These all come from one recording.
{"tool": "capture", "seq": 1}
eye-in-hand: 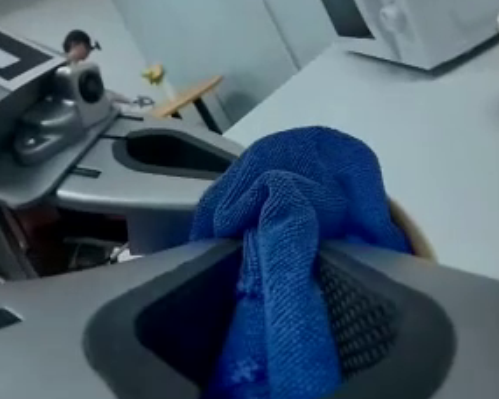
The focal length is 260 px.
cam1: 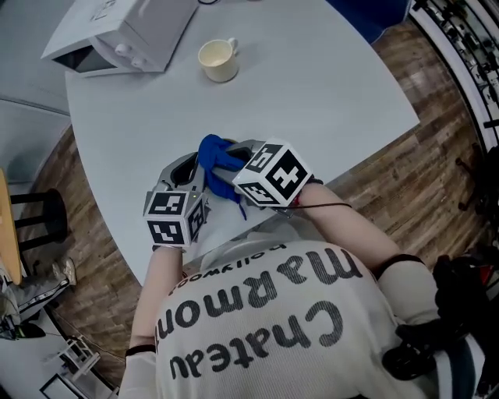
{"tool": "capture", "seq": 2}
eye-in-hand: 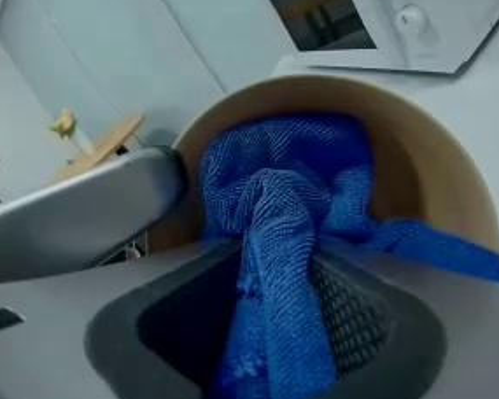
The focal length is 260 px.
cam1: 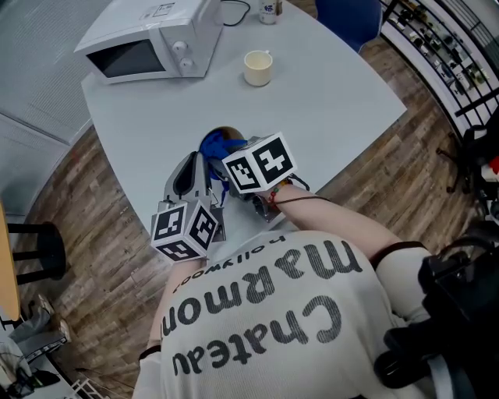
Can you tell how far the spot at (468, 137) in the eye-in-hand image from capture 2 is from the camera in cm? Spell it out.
twenty-two centimetres
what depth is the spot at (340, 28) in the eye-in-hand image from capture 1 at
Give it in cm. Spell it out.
fifty-one centimetres
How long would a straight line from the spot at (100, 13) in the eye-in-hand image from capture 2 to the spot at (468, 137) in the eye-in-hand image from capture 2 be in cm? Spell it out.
two hundred five centimetres
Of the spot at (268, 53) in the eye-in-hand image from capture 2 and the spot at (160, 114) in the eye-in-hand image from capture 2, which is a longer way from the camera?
the spot at (160, 114) in the eye-in-hand image from capture 2
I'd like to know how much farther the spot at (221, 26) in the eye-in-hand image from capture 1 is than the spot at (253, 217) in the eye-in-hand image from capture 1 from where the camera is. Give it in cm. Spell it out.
one hundred sixty-two centimetres
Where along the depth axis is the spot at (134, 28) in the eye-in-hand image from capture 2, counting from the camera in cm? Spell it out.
one hundred forty centimetres
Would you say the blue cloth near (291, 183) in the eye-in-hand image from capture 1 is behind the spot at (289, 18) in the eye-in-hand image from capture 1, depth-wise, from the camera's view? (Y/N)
N
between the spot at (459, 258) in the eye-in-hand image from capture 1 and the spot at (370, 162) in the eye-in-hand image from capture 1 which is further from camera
the spot at (459, 258) in the eye-in-hand image from capture 1
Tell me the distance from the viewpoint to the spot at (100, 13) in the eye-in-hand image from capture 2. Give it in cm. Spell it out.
one hundred thirty-seven centimetres
